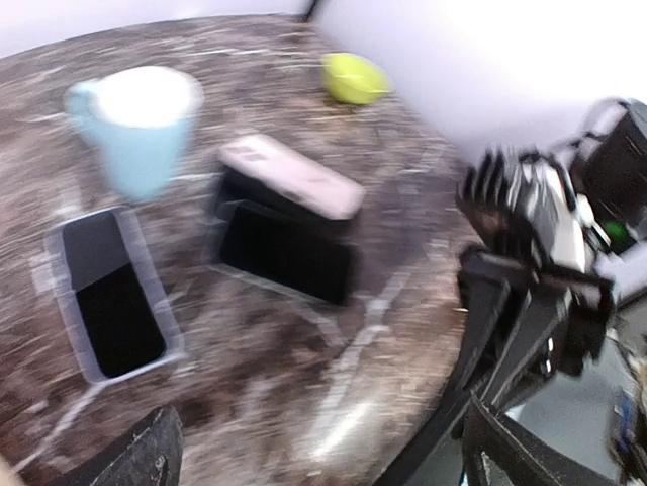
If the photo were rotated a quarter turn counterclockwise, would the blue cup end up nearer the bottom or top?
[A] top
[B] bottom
B
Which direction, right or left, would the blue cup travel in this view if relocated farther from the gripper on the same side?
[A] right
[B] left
B
